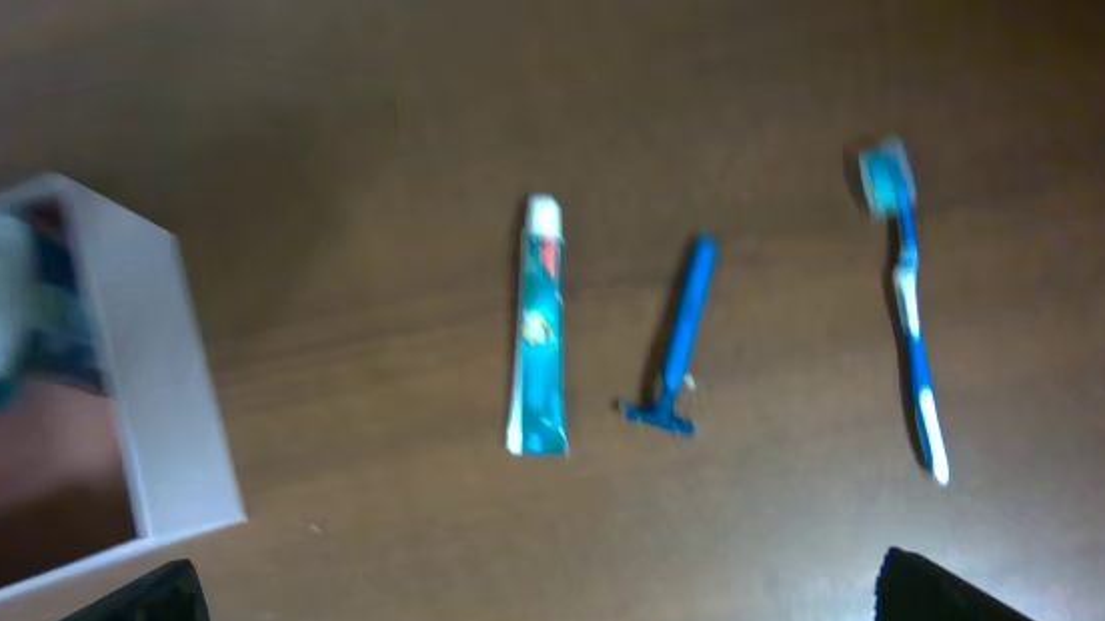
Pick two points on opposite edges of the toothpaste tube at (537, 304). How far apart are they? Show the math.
Actual span ≈ 15.0 cm
Edges: (537, 195), (537, 453)
Span in pixels = 453 − 195 = 258 px
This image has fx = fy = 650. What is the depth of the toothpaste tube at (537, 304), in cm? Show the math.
Distance = focal length × actual span / span in pixels = 650 × 15.0 / 258 = 37.8 cm
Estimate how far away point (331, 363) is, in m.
0.40
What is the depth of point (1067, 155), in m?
0.38
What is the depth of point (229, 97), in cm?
42.9
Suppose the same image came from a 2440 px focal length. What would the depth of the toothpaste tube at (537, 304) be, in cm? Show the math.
Distance = focal length × actual span / span in pixels = 2440 × 15.0 / 258 = 141.9 cm
